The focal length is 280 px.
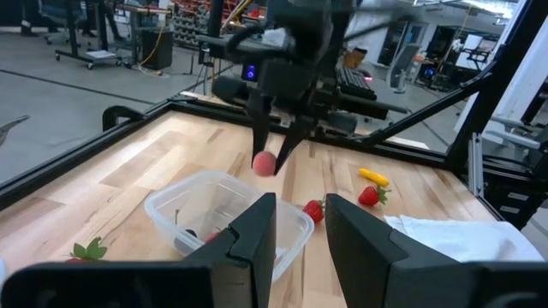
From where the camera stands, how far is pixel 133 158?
1.511 ft

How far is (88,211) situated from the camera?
33.9 cm

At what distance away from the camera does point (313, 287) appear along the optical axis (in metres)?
0.308

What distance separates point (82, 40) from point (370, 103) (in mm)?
4021

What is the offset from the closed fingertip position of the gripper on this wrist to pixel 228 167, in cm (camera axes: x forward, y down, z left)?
(39.2, 0.0, 9.7)

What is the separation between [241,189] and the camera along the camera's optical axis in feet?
1.197

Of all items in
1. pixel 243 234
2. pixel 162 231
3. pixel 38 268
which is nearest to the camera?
pixel 38 268

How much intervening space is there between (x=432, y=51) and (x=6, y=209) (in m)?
4.673

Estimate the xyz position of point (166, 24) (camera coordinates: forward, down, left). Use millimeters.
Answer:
(3471, -1669, 1387)

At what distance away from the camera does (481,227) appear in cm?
47.9

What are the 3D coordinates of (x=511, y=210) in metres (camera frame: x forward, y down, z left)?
(0.800, 0.159, -0.686)

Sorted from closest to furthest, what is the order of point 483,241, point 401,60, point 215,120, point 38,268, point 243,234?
1. point 38,268
2. point 243,234
3. point 483,241
4. point 215,120
5. point 401,60

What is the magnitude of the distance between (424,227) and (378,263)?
0.461 meters

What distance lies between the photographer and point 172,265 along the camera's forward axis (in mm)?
35

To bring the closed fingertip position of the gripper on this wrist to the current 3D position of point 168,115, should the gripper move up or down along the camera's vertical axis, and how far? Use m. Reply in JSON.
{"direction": "up", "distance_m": 0.117}

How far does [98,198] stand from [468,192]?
0.718 meters

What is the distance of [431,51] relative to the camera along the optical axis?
3.920m

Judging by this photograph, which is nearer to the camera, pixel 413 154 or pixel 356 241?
pixel 356 241

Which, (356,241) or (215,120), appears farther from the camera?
(215,120)

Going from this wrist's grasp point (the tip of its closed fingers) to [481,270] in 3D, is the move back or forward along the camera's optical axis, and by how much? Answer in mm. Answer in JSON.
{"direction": "back", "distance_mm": 74}

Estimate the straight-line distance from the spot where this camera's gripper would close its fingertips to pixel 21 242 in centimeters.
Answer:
33.5

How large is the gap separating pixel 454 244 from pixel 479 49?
4458 mm

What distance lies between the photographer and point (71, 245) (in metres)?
0.295

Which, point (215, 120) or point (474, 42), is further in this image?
point (474, 42)

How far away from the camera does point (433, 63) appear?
3933 mm

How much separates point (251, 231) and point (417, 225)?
464 millimetres

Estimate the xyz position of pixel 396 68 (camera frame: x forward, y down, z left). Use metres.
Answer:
(3.388, -1.079, -1.479)
